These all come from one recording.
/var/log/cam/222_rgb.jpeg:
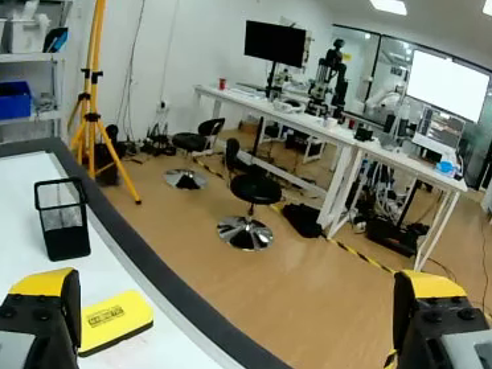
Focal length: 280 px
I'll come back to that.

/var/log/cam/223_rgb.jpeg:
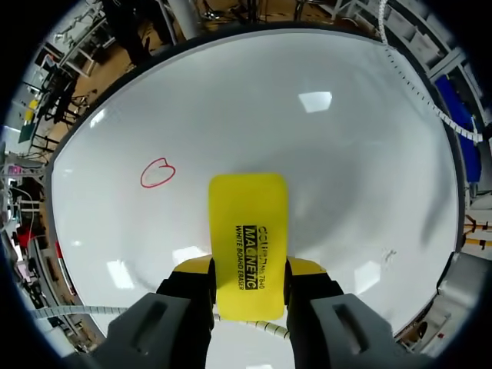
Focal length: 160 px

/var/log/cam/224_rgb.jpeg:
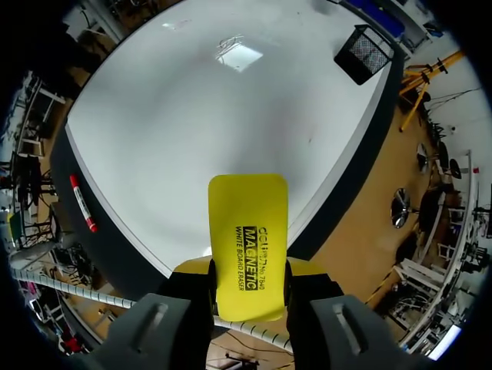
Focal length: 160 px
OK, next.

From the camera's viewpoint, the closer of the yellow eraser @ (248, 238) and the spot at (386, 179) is the yellow eraser @ (248, 238).
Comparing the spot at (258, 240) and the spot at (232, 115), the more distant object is the spot at (232, 115).
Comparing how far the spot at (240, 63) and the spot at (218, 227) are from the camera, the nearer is the spot at (218, 227).
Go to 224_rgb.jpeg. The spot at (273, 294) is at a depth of 9 centimetres.
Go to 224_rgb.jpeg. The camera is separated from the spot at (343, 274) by 22 centimetres.
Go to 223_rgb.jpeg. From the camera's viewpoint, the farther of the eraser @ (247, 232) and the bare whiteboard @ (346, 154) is the bare whiteboard.
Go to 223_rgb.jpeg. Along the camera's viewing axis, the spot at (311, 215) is 13 centimetres out.
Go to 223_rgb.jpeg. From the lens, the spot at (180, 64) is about 15 centimetres away.
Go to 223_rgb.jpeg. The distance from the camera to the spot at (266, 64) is 14 centimetres.
